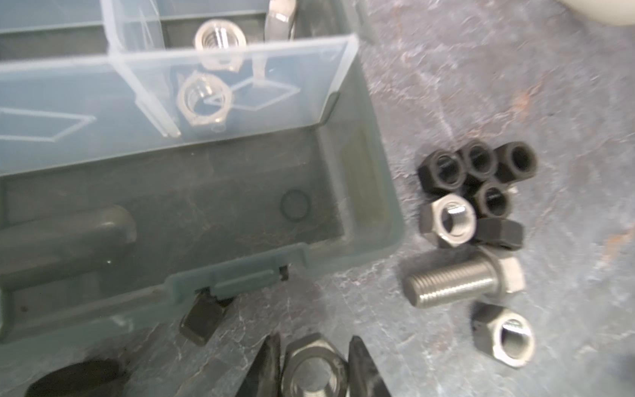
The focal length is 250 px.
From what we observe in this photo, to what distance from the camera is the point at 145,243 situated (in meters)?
0.11

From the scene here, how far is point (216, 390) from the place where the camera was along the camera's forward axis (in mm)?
105

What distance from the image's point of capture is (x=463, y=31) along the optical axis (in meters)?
0.17

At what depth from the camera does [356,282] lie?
0.12 metres

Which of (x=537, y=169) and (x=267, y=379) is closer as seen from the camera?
(x=267, y=379)

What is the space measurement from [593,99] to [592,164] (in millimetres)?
48

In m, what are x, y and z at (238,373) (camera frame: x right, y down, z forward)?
(-0.034, 0.070, 0.107)

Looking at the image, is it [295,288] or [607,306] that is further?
[607,306]

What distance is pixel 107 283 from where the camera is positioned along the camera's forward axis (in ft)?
0.34

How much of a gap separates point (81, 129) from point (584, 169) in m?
0.27

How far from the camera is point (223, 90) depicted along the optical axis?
89 mm

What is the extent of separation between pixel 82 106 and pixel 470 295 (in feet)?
0.55

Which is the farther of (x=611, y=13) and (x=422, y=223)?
(x=611, y=13)

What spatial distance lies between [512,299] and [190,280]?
16.2 cm

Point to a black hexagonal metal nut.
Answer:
(314, 387)

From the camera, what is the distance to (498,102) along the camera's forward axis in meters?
0.17

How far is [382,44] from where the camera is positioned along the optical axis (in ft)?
0.52

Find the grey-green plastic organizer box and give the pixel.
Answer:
(367,198)

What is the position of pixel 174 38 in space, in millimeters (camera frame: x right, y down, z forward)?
(-72, -76, 128)
